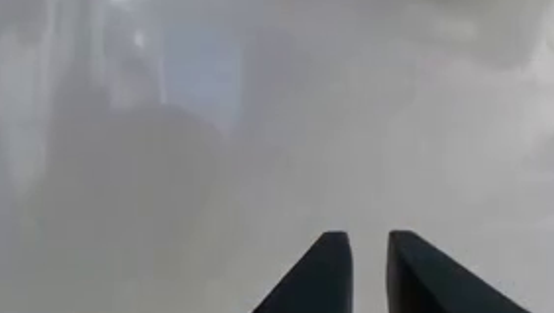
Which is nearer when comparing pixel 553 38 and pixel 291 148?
pixel 291 148

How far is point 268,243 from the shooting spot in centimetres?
24.4

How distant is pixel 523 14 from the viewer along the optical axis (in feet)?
1.226

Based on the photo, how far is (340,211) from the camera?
0.257 metres

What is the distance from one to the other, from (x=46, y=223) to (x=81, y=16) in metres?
0.136

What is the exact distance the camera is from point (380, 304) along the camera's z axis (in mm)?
228

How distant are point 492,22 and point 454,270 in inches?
12.17

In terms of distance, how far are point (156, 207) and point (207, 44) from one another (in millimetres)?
110

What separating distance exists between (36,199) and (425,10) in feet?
0.772

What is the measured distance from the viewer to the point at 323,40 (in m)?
0.341

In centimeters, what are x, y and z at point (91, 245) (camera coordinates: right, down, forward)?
(-6.7, 3.2, 24.0)

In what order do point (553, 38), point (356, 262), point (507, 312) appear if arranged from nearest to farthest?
point (507, 312), point (356, 262), point (553, 38)

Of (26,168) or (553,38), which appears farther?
(553,38)

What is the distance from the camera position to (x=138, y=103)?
0.970 ft

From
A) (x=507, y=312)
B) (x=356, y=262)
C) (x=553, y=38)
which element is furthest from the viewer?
(x=553, y=38)

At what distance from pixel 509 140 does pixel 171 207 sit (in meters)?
0.156

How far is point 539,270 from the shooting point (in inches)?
9.51

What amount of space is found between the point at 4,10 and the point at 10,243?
15.3 cm

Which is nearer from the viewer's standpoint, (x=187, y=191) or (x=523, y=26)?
(x=187, y=191)

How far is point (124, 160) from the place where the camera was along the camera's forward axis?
27.1 centimetres

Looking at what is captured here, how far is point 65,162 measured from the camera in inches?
10.55

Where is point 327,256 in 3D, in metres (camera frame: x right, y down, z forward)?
(0.007, 0.015, 0.094)

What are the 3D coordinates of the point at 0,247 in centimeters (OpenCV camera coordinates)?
(-9.8, 3.2, 23.7)
